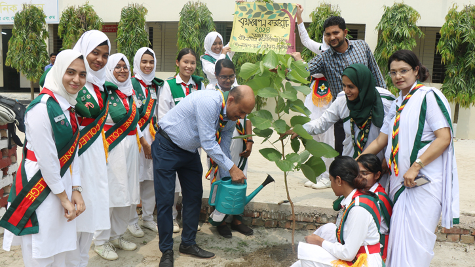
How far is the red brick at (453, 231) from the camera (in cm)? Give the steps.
Endpoints: (441, 229), (470, 231)
Real size ≈ 28.7 cm
Apparent size = sqrt((470 - 441)^2 + (231 - 229)^2) = 29 px
Focal length ≈ 360 px
Depth = focal length * real size / apparent size = 360 * 28.7 / 29 = 356.3 cm
